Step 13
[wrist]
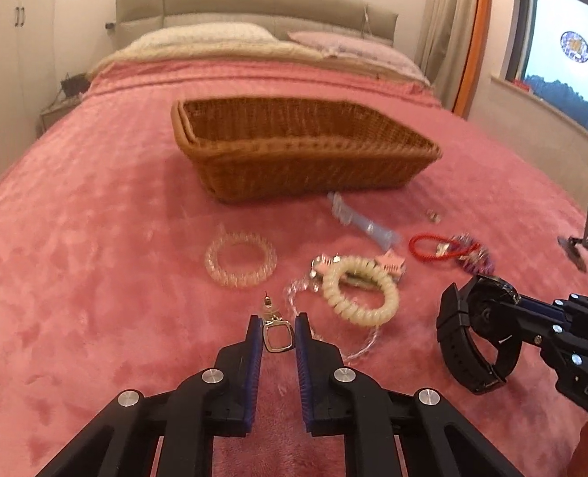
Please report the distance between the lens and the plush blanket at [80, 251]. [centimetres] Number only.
16.7
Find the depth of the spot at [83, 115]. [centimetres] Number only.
45.9
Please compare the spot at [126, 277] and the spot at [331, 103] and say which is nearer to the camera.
spot at [126, 277]
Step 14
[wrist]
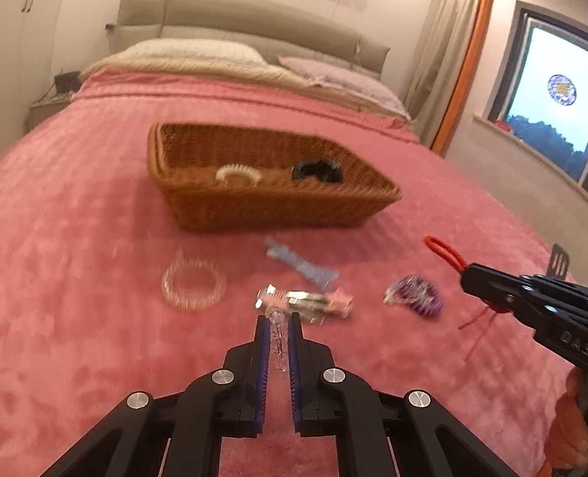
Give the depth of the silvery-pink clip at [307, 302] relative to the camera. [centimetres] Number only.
20.8
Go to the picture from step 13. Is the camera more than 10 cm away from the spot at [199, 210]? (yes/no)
Yes
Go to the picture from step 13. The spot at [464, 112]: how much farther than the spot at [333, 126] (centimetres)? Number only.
128.2
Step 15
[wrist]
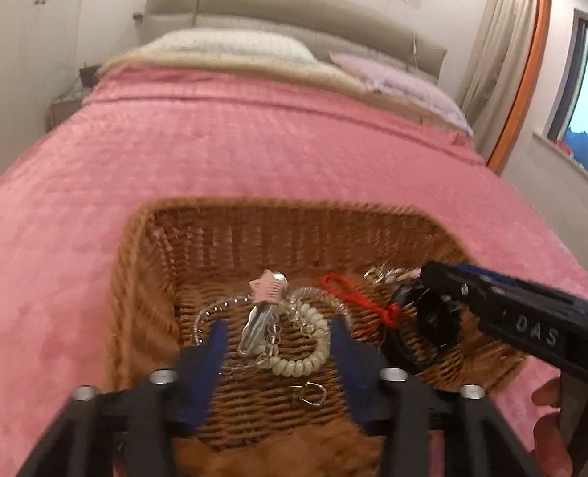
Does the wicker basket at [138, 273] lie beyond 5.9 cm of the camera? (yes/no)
Yes
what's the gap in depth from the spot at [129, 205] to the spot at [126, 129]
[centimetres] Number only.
16.4
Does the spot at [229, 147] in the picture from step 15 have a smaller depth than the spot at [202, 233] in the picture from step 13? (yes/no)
No
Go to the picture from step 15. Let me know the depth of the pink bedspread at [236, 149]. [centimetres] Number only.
42.3
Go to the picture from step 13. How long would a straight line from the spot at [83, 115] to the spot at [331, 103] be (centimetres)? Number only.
56.3
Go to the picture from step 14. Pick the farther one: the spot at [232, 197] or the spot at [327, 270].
spot at [327, 270]
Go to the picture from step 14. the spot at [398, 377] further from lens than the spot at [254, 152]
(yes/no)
No
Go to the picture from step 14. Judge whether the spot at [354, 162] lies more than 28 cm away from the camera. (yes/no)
Yes
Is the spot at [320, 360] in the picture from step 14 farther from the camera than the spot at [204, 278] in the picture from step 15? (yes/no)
No
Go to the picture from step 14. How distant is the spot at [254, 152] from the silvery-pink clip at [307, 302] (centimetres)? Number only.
24.6
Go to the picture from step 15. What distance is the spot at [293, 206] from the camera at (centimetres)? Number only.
20.7
